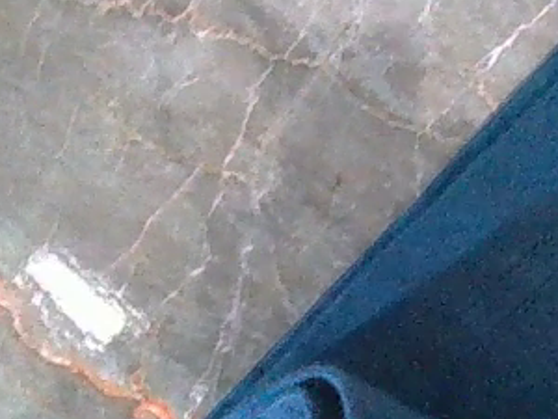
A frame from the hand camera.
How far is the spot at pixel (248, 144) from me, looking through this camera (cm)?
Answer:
13.3 centimetres
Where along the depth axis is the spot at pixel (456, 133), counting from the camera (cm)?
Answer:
13.0 centimetres
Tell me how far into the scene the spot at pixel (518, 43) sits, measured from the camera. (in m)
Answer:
0.127 metres
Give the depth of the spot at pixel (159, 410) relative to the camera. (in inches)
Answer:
5.6 inches
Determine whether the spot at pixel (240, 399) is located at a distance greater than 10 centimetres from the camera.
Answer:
yes
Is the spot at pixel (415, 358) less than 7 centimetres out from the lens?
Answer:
no
